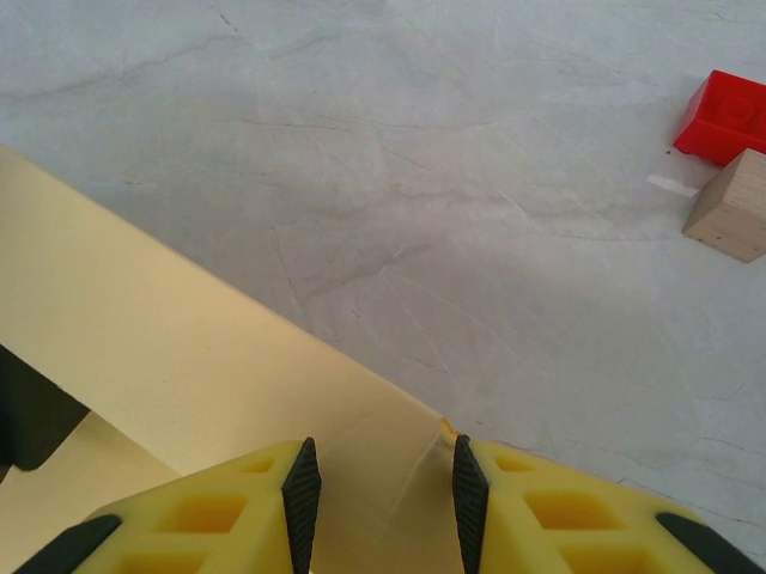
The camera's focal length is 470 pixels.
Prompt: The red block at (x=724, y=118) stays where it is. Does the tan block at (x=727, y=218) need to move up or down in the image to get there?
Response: up

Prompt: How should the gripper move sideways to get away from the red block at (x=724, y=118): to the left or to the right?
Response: left

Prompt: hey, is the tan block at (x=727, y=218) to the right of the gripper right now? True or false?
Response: True.

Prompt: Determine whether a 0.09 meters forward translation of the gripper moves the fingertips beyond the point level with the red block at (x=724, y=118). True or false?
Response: False.

